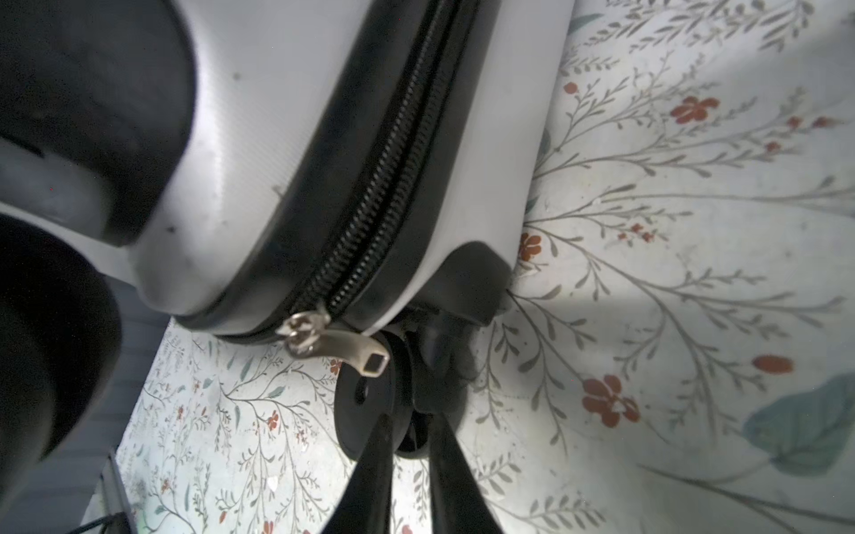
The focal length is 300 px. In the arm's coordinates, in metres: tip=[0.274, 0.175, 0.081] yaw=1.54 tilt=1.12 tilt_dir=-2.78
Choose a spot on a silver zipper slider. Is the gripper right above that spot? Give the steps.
Silver zipper slider: pixel (310, 341)
Spot straight below the gripper: (501, 433)
Offset right in the image ≈ -0.002 m
Offset up in the image ≈ 0.018 m
Image right, in the arm's axes = (cos(yaw), sin(yaw)) = (cos(1.54), sin(1.54)) = (0.031, 1.000)
Image up, in the arm's axes = (-sin(yaw), cos(yaw)) = (-1.000, 0.031)
Move = offset right · image right + offset up · image up = -0.002 · (0.031, 1.000) + 0.018 · (-1.000, 0.031) = (-0.018, -0.001) m
Target = tip + move = (0.274, 0.175) + (-0.018, -0.001) = (0.256, 0.174) m
Distance to move = √((-0.018)² + (-0.001)²) = 0.018 m
Lined up (within 0.02 m)? 0.018 < 0.02, so yes
